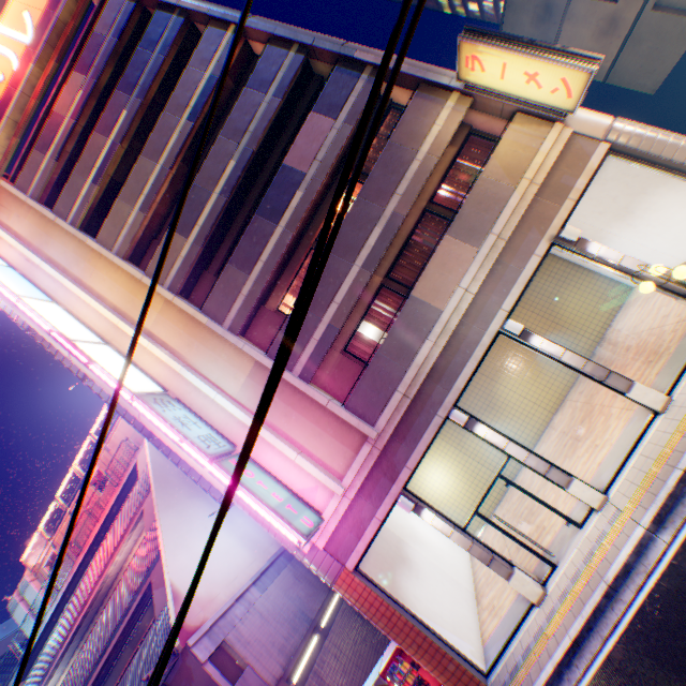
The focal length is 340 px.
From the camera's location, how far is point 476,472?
16188mm

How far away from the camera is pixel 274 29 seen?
41.2 feet

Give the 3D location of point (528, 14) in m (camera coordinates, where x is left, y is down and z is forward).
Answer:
(-9.33, -16.48, 17.20)

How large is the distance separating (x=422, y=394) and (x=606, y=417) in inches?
242

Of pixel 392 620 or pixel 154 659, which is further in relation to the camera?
pixel 154 659

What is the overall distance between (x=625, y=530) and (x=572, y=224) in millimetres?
10871

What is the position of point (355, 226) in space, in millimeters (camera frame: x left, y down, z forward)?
(-395, -3727, 10992)

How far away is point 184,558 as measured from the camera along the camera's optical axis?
1319 cm

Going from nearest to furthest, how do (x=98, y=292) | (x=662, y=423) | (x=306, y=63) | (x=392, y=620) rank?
(x=662, y=423) → (x=392, y=620) → (x=306, y=63) → (x=98, y=292)

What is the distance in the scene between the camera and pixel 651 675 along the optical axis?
5.42 m

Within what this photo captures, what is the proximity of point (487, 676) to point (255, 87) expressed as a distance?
19.9m

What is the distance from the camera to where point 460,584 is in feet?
41.6

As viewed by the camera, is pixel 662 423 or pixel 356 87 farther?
pixel 356 87

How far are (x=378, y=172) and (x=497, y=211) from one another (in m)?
3.88

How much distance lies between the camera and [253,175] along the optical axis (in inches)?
539

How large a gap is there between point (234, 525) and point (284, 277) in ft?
39.3

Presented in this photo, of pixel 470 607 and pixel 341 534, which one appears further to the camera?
pixel 470 607

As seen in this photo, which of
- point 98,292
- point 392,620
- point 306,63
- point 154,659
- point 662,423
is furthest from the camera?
point 98,292

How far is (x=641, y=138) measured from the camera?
911 centimetres

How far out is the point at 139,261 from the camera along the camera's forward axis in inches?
588

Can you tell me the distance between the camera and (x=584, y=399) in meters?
13.3

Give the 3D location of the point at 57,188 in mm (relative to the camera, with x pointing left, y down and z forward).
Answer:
(13663, -7408, 16406)

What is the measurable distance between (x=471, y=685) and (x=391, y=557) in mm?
3700
